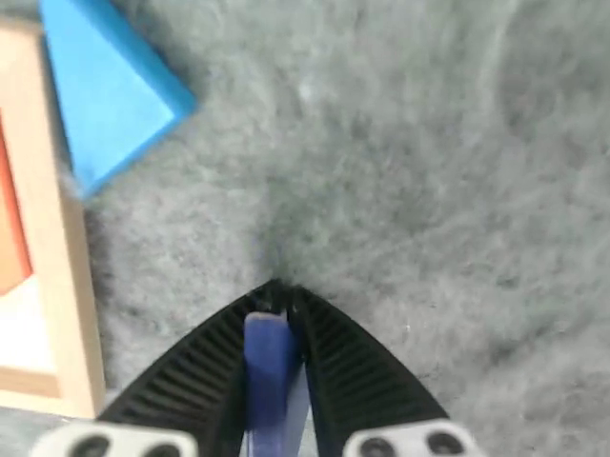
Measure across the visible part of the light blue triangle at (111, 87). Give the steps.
True span ~ 2.2 cm
Edge pixels: (58, 99), (173, 74)
Apparent span = sqrt((173 - 58)**2 + (99 - 74)**2) = 118 px
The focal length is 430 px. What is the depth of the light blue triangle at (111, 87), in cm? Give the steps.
Depth = focal length * true span / apparent span = 430 * 2.2 / 118 = 8.0 cm
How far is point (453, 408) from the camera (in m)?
0.139
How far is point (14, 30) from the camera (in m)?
0.075
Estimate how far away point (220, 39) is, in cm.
8.1
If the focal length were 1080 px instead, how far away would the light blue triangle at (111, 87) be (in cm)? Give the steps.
Depth = focal length * true span / apparent span = 1080 * 2.2 / 118 = 20.1 cm
